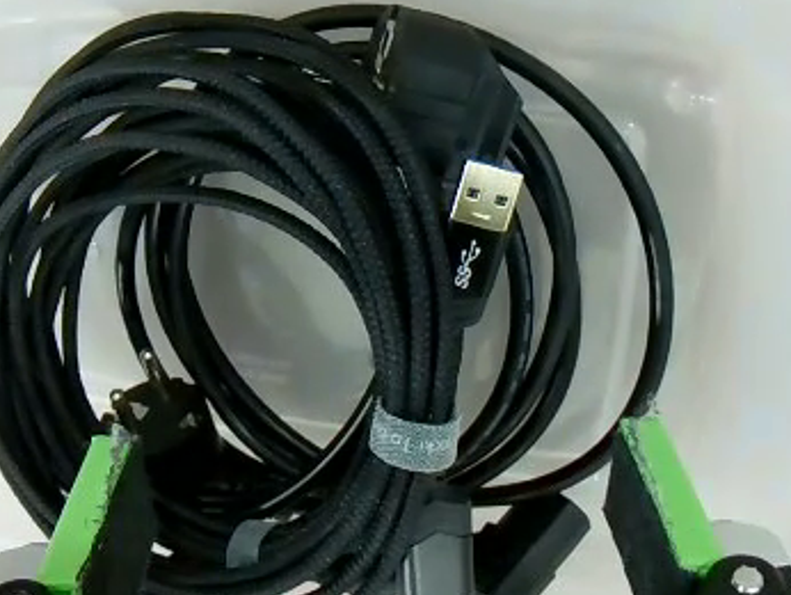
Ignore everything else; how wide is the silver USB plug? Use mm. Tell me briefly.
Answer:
About 14 millimetres, judging by the image.
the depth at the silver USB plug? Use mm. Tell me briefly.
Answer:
Close to 184 millimetres.
